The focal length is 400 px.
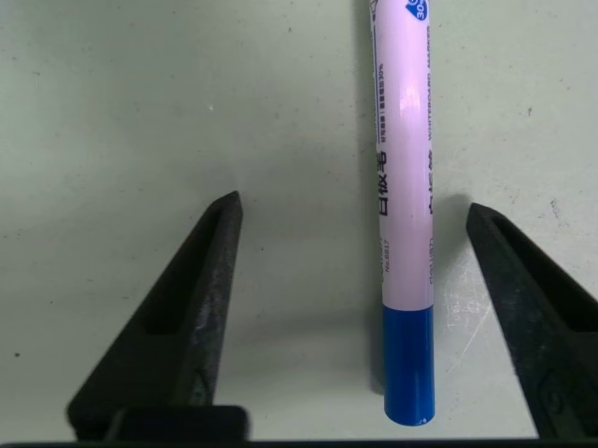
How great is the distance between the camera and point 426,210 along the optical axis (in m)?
0.10

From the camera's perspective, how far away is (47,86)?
0.11m

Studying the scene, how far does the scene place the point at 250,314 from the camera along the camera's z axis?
12.6cm

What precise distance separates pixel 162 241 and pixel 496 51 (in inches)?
4.40

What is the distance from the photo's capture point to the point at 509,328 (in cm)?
9.1

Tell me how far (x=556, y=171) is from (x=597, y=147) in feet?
0.05

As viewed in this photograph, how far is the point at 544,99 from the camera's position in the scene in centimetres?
11.4

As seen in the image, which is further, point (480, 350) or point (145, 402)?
point (480, 350)

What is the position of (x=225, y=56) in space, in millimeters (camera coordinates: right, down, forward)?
(-20, -46, 112)

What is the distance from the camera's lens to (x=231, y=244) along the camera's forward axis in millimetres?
105

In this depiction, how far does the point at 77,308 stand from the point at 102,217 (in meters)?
0.03

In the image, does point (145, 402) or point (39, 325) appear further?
point (39, 325)

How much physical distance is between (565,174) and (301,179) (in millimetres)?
81

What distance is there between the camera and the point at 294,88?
114 mm

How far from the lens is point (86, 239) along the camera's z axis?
0.400ft

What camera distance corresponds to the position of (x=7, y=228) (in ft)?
0.40

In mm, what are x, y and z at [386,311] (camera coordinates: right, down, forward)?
(25, 25, 113)

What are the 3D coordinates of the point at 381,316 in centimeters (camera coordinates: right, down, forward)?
(2.6, 2.9, 12.5)

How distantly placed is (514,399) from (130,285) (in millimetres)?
131

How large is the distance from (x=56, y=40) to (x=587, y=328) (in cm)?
14.6

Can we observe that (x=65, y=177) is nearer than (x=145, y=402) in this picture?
No
